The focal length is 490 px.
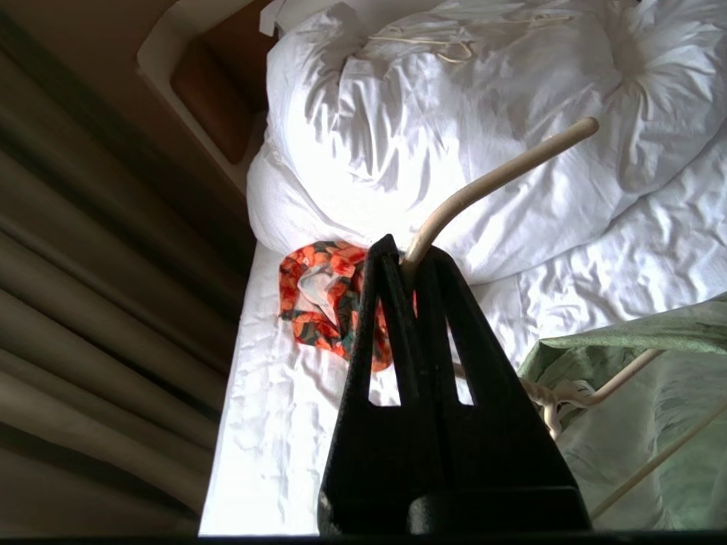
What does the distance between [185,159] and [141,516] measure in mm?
1293

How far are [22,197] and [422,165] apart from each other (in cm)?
129.6

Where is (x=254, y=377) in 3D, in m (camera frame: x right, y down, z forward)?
(-0.244, 0.235, 1.095)

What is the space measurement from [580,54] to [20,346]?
1.544 metres

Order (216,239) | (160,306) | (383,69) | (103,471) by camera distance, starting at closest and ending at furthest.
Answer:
(383,69) → (103,471) → (160,306) → (216,239)

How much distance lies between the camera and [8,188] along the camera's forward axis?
4.789 ft

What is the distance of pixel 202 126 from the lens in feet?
4.626

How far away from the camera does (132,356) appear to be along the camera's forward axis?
5.178ft

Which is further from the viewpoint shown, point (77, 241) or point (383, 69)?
point (77, 241)

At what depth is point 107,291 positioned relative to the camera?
1.597 metres

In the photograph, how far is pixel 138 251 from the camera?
174.8cm

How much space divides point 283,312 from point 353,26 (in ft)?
2.149

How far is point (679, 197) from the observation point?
0.829 m

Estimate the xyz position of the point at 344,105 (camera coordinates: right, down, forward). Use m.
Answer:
(-0.036, -0.311, 0.908)

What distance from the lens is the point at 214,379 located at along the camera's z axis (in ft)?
5.829

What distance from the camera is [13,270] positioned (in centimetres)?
136.0

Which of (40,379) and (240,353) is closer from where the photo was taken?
(240,353)

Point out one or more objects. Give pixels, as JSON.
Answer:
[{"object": "hanger", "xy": [493, 178]}]
